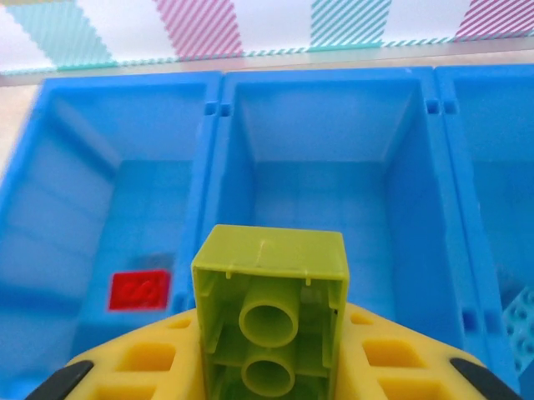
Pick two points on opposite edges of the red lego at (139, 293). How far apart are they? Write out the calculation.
Physical size ≈ 3.2 cm
Edge pixels: (138, 271), (140, 310)
Size in the image = √((140 - 138)² + (310 - 271)²) = 39 px
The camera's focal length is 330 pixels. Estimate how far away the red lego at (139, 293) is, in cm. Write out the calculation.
Distance from the camera = focal length · physical size / size in the image = 330 · 3.2 / 39 = 27.1 cm
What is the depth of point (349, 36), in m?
0.399
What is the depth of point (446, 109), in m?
0.221
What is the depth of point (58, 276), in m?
0.272
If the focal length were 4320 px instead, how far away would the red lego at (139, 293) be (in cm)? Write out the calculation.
Distance from the camera = focal length · physical size / size in the image = 4320 · 3.2 / 39 = 354.5 cm
